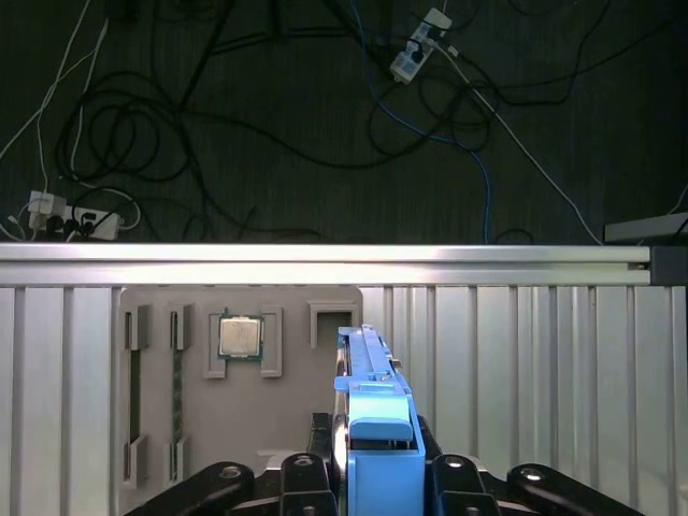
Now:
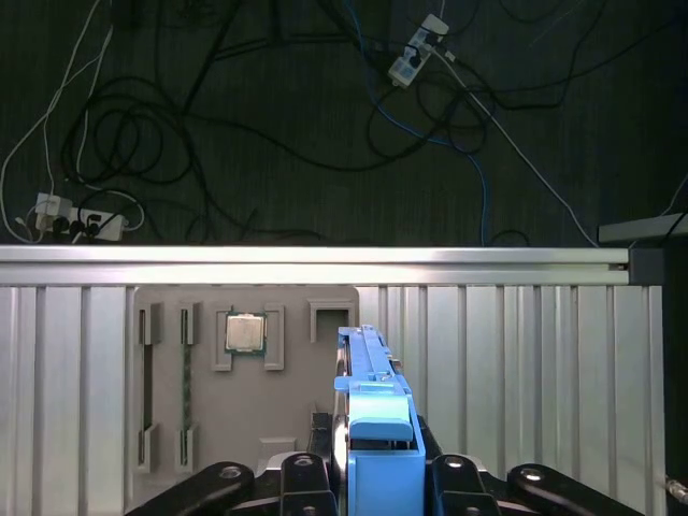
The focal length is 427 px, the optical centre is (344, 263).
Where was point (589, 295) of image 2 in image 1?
[608, 295]
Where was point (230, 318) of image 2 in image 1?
[224, 321]
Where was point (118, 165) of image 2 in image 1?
[114, 162]
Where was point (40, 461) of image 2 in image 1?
[18, 476]
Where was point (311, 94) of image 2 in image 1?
[311, 89]
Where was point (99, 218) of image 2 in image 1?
[94, 217]
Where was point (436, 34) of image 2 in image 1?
[439, 29]
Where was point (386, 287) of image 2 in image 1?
[391, 288]
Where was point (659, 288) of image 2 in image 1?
[682, 289]
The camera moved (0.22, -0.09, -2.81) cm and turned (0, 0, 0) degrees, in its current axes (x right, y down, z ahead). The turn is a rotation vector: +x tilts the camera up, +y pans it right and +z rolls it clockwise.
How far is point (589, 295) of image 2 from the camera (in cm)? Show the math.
In image 1: (608, 295)
Lens distortion: small
Without the rotation = (608, 295) rotated by (0, 0, 0) degrees = (608, 295)
Disparity in x = 608 - 589 = 19 px
Pixels from centre = 608 - 344 = 264 px
Depth = (focal length * move right - pixels from centre * move ahead) / disparity = (427 * 0.22 - 264 * (-2.81)) / 19 = (93.94 - (-741.84)) / 19 = 835.78 / 19 = 44.0 cm
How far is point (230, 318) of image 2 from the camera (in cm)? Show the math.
In image 1: (224, 321)
Lens distortion: small
Without the rotation = (224, 321) rotated by (0, 0, 0) degrees = (224, 321)
Disparity in x = 224 - 230 = -6 px, too small to triangulate
Depth by eye ≈ 38.2 cm
